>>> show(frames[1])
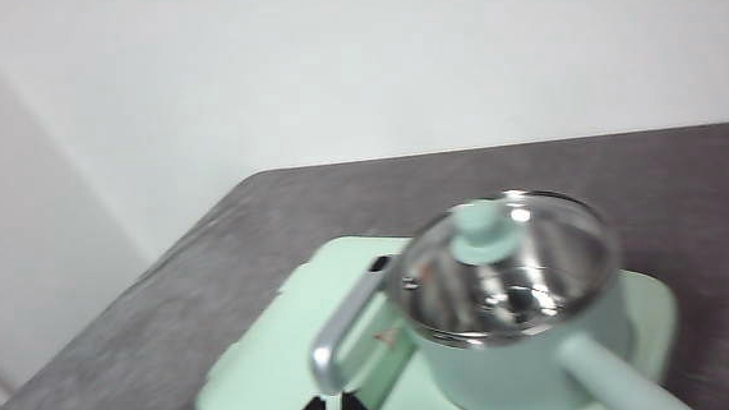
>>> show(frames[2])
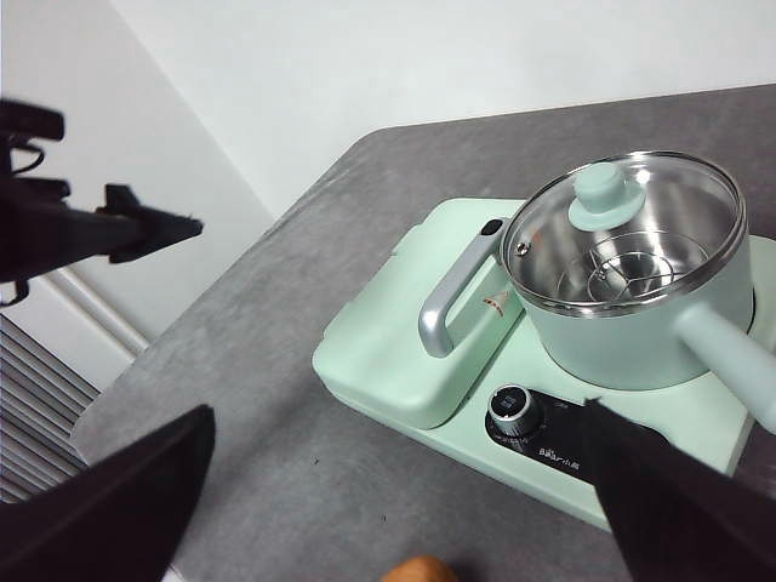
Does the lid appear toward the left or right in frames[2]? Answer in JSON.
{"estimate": "right"}
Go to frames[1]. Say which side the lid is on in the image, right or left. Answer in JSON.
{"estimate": "right"}
